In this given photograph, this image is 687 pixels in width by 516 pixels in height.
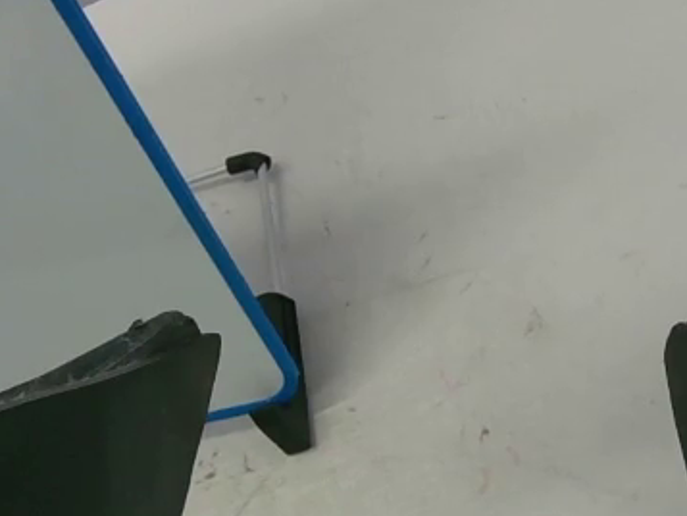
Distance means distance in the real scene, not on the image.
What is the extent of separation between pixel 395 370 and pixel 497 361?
1.91 inches

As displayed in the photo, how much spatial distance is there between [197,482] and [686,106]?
299mm

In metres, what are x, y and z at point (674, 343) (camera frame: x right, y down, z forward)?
(0.058, 0.015, 0.141)

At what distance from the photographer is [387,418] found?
1.249 ft

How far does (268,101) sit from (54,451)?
0.432 metres

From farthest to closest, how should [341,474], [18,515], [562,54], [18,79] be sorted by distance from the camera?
1. [562,54]
2. [341,474]
3. [18,79]
4. [18,515]

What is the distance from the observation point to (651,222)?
0.379 m

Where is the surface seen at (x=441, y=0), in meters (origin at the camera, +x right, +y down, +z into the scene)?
(0.061, -0.157, 0.503)

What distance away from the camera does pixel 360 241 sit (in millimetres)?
435

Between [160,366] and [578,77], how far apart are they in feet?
1.190

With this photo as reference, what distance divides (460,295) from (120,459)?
29.8 cm

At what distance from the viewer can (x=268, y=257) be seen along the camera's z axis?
452mm

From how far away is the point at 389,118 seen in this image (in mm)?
470

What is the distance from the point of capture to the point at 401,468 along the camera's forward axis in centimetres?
36.7

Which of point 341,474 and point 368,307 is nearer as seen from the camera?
point 341,474

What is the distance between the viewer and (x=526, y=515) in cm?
33.7

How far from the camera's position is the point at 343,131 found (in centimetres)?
47.8

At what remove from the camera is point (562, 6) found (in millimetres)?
465

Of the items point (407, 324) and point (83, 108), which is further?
point (407, 324)

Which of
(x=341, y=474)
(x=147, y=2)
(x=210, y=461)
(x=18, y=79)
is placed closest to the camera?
(x=18, y=79)

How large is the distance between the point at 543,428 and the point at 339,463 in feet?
0.303

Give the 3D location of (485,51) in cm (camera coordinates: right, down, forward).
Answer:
(8.2, -11.9, 47.0)
